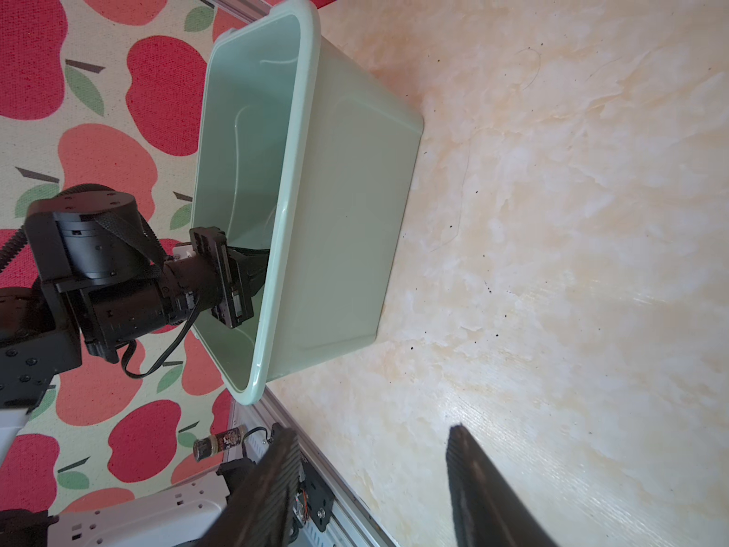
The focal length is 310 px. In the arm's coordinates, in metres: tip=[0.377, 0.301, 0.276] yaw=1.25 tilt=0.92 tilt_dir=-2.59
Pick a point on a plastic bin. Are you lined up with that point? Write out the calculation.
Plastic bin: pixel (309, 138)
Spot straight below the gripper: (574, 341)
Error right in the image: about -0.151 m
Error up in the image: about 0.166 m
Image right, in the arm's axes = (cos(yaw), sin(yaw)) = (cos(1.25), sin(1.25)) = (0.315, 0.949)
Image up, in the arm's axes = (-sin(yaw), cos(yaw)) = (-0.949, 0.315)
Move = error right * image right + error up * image up = -0.151 * (0.315, 0.949) + 0.166 * (-0.949, 0.315) = (-0.205, -0.091) m
Goal = tip + move = (0.377, 0.301) + (-0.205, -0.091) = (0.172, 0.210) m
Length of the move = sqrt((-0.205)^2 + (-0.091)^2) = 0.224 m
Lined up (within 0.02 m)? 0.224 >= 0.02, so no
